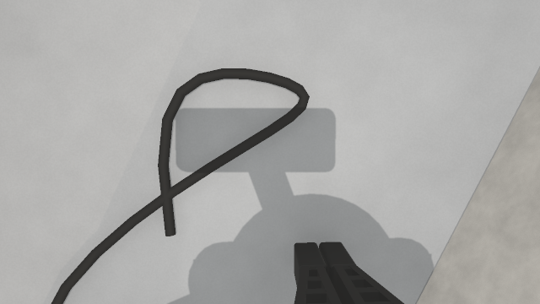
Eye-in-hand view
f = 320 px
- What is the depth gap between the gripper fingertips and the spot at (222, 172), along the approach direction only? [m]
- 0.006 meters.
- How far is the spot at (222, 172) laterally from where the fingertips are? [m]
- Just about 0.043 meters left.
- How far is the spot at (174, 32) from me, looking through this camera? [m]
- About 0.140 meters.
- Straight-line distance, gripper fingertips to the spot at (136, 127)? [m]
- The gap is 0.101 meters.
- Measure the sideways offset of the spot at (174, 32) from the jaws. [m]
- Probably 0.064 meters left.
